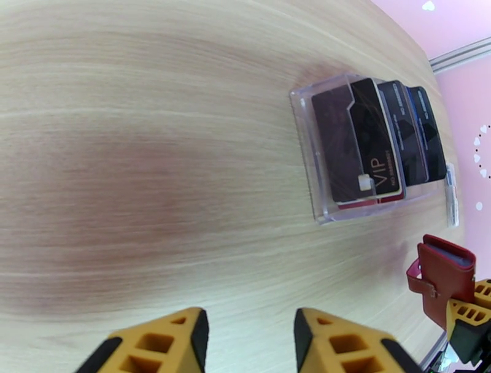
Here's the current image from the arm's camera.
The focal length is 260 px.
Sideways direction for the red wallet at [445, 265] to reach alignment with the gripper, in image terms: left.
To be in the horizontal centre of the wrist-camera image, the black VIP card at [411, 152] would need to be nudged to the left.
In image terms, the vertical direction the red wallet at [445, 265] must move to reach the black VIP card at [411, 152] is up.
